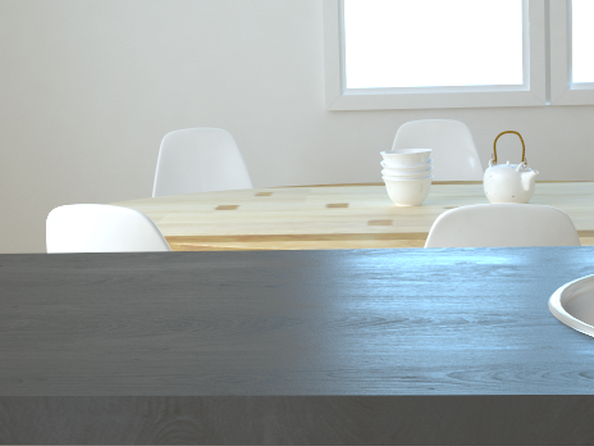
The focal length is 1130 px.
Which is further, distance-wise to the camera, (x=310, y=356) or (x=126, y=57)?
(x=126, y=57)

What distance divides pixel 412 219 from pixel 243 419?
2.16 m

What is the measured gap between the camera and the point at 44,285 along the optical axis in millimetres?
1342

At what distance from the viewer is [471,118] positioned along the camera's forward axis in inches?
189

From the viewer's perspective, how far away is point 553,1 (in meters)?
4.65

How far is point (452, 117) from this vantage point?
482cm

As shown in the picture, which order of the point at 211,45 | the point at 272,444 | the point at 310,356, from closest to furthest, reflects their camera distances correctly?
the point at 272,444, the point at 310,356, the point at 211,45

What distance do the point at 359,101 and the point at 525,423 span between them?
395cm

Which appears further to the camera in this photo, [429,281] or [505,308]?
[429,281]

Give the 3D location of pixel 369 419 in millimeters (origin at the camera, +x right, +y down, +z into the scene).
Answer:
(57, 154, 913)

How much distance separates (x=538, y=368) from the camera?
0.96 metres

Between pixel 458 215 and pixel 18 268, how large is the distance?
98 centimetres

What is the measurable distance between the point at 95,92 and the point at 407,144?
5.01 feet

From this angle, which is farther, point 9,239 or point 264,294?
point 9,239

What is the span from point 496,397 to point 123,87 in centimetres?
418

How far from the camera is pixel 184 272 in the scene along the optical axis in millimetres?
1388

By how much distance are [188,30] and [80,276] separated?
11.8ft

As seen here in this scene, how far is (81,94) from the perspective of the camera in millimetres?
4941

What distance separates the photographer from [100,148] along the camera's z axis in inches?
196

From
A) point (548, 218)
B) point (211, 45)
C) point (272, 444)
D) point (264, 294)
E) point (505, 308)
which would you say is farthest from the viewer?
point (211, 45)

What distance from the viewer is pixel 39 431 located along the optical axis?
939 millimetres

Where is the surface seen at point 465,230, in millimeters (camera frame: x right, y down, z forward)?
(322, 12, 2175)

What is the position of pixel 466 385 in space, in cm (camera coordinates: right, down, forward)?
(14, 13, 93)
